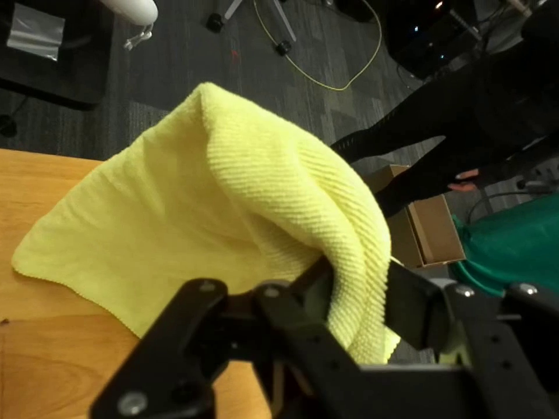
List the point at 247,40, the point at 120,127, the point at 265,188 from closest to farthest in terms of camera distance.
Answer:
the point at 265,188 < the point at 120,127 < the point at 247,40

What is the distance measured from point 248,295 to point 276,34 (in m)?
2.212

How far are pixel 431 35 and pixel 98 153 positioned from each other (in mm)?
2141

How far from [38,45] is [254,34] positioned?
5.960ft

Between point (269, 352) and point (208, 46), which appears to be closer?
point (269, 352)

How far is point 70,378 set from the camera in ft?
1.076

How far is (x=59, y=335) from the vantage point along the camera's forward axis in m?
0.334

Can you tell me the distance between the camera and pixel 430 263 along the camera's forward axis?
1.901m

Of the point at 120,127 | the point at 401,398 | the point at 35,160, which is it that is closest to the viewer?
the point at 401,398

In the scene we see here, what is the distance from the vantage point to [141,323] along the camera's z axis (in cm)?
34.9

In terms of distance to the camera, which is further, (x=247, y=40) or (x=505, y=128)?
(x=247, y=40)

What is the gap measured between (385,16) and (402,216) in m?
1.632

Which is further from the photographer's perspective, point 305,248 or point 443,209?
point 443,209

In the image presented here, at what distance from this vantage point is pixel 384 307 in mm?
147

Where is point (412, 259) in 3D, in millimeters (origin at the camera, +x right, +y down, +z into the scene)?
(580, 220, 1874)

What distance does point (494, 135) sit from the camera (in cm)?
110.0

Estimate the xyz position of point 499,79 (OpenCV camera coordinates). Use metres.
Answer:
(0.539, -0.319, 1.058)

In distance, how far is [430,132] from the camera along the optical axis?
48.57 inches

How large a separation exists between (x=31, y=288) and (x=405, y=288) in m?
0.310

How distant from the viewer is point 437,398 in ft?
0.286

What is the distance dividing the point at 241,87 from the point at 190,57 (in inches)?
9.83

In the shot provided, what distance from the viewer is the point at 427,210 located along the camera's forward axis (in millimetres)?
2076

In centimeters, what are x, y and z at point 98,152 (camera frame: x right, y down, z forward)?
(-58.3, -18.5, 136.7)
